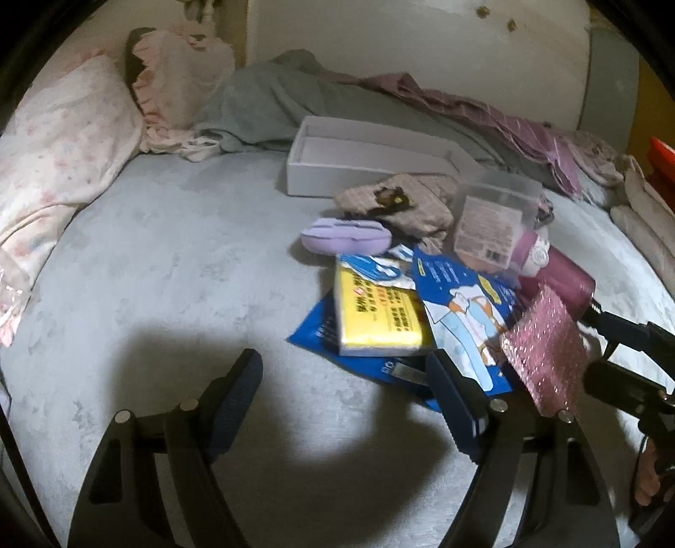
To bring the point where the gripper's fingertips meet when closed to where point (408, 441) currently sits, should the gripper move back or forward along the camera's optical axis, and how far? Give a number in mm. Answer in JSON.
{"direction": "back", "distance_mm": 24}

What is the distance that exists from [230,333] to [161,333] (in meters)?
0.050

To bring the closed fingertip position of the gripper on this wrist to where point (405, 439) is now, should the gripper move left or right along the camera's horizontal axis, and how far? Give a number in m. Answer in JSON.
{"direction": "right", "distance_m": 0.031}

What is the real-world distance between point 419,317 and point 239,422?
102mm

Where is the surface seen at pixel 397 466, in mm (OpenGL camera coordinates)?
(26, -87, -97)

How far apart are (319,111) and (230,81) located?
187mm

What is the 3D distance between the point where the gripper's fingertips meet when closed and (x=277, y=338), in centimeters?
4.0

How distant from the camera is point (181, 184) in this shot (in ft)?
0.953

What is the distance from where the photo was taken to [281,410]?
0.375ft

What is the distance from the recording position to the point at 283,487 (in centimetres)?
8.7

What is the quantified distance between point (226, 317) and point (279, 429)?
0.257 feet

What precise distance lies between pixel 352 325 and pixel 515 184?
0.173 m

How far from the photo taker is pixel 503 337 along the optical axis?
0.114 m

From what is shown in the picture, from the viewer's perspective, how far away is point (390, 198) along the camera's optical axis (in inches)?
7.91

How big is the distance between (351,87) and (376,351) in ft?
1.541

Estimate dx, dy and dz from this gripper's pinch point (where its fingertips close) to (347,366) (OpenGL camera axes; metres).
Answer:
(0.003, -0.009, -0.001)

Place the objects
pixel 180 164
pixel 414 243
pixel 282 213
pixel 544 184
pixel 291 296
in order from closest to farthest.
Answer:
1. pixel 291 296
2. pixel 414 243
3. pixel 282 213
4. pixel 180 164
5. pixel 544 184

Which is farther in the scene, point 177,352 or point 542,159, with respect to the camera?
point 542,159

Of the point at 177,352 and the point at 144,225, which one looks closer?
the point at 177,352

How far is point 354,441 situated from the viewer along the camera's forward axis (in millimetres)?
106

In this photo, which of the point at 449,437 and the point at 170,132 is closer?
the point at 449,437

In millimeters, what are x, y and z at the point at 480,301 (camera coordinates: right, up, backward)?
(84, -11, -141)

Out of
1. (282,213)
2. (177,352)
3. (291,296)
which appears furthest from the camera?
(282,213)

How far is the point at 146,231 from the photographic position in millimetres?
211

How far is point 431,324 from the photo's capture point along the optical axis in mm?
123

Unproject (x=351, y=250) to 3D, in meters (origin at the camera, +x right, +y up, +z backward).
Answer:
(0.006, 0.020, -0.164)

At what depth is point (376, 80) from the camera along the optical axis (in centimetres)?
37.4
